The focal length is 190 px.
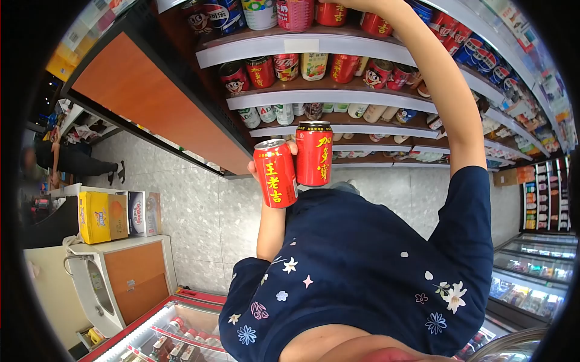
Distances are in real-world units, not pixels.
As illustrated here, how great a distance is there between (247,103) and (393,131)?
0.848 m

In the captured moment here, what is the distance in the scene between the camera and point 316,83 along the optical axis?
18.50 inches

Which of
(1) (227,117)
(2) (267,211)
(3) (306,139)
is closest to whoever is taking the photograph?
(3) (306,139)

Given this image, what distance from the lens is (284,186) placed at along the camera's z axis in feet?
0.992

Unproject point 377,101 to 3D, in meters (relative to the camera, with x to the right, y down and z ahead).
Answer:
(0.283, -0.338, 0.579)

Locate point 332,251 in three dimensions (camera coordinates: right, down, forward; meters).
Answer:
(0.043, 0.080, 0.244)

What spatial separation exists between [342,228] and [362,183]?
1.280m

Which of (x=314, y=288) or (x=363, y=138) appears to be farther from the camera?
(x=363, y=138)

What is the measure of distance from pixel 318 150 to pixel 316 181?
2.19 inches

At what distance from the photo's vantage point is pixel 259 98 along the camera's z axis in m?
0.513

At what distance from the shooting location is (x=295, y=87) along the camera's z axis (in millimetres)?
483

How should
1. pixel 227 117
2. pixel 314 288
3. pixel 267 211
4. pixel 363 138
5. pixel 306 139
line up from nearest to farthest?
pixel 314 288, pixel 306 139, pixel 267 211, pixel 227 117, pixel 363 138

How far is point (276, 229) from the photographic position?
1.334 ft

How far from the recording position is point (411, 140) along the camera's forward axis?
0.955 meters

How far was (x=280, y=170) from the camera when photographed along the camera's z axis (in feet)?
0.968

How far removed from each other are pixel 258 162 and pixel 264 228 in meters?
0.178

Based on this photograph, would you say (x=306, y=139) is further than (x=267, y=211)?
No

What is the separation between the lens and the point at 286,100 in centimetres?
54.1

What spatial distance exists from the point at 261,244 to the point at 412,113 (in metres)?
0.756

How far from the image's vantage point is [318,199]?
0.465 meters

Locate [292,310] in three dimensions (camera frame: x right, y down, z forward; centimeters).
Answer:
(-1.0, 14.2, 19.1)

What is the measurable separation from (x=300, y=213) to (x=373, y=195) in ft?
4.080
